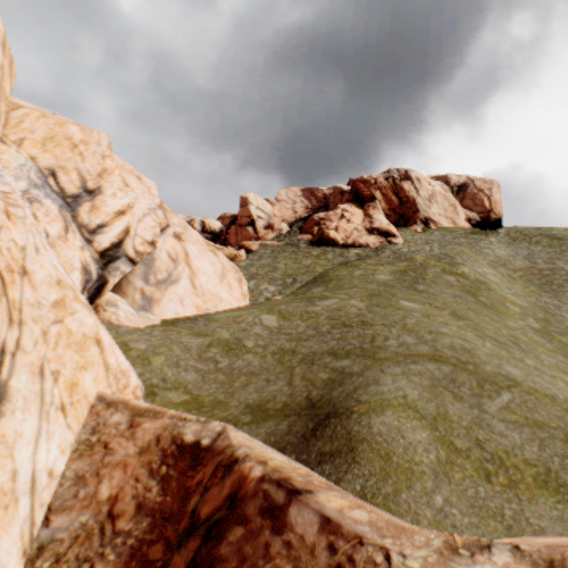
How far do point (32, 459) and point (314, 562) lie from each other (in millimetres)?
5350

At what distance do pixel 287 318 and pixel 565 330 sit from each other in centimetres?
1788

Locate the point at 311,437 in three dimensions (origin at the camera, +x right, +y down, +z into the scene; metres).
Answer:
(0.69, 3.14, 11.46)

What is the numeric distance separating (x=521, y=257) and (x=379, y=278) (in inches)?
1349

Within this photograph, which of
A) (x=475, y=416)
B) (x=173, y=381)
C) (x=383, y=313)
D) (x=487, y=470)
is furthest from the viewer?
(x=383, y=313)

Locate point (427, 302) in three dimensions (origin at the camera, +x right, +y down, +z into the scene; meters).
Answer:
(7.23, 0.84, 24.95)

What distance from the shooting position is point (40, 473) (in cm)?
981

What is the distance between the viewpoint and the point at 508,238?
67028 mm

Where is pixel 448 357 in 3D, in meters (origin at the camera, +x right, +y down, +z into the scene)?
(4.82, 2.08, 14.70)

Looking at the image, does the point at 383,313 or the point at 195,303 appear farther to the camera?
the point at 195,303

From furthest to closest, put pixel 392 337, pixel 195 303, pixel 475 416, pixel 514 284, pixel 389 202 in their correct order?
pixel 389 202
pixel 514 284
pixel 195 303
pixel 392 337
pixel 475 416

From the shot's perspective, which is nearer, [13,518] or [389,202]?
[13,518]

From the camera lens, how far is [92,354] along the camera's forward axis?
12.6 meters

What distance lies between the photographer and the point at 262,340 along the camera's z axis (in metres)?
18.8

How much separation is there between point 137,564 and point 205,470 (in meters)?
1.55

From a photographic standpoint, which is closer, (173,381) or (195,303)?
(173,381)

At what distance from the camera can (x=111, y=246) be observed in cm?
1898

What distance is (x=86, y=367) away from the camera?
1222cm

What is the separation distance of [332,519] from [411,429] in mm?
4347

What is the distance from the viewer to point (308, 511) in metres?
7.19

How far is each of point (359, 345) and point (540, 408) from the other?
6.10 meters

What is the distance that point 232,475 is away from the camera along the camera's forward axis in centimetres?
844

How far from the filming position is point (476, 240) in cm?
6630
